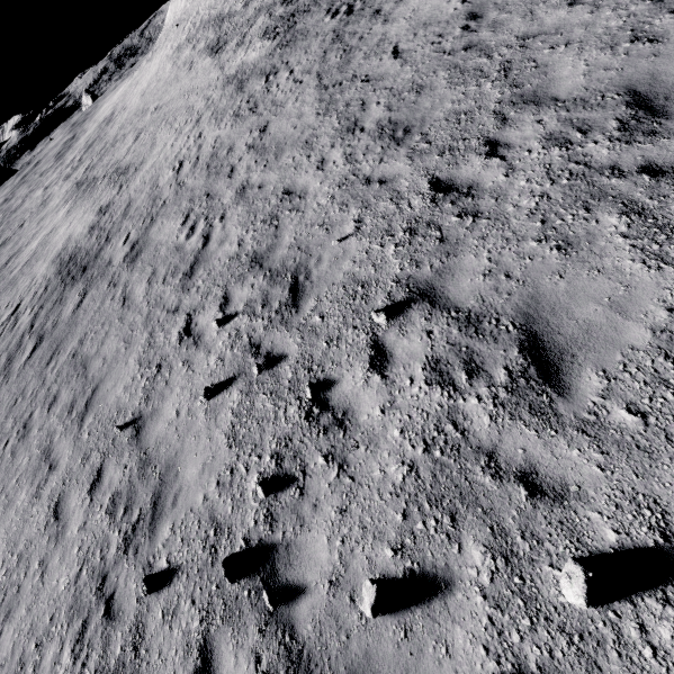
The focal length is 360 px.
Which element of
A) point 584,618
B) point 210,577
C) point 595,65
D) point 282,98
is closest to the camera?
point 584,618

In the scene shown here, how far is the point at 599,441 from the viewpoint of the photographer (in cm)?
338

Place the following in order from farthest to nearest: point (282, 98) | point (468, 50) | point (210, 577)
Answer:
point (282, 98) > point (468, 50) > point (210, 577)

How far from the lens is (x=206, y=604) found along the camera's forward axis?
4410 millimetres

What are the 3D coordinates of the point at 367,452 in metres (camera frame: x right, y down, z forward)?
(0.36, 1.40, 4.41)

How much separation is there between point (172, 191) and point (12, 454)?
9705 millimetres

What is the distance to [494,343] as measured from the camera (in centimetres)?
432

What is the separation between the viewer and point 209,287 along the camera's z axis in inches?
327

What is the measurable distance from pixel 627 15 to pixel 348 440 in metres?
8.42

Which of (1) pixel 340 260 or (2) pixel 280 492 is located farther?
(1) pixel 340 260

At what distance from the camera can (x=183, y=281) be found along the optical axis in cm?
912

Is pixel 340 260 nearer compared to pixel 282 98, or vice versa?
pixel 340 260

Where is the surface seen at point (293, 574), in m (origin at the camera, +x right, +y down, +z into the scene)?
(-0.50, 2.66, 4.10)

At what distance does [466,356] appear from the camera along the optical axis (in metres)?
4.41

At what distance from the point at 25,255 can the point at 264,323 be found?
2468cm

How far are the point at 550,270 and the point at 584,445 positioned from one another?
211 centimetres

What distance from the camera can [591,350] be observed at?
3.79 meters

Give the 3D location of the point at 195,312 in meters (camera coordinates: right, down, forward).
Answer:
(-3.21, -0.56, 8.08)

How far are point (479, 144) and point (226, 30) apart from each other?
94.9 feet

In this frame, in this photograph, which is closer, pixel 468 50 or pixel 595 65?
pixel 595 65

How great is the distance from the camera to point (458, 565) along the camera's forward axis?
3424 millimetres

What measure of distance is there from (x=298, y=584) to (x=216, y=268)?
6.82m

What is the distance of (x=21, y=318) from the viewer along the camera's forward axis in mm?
14805
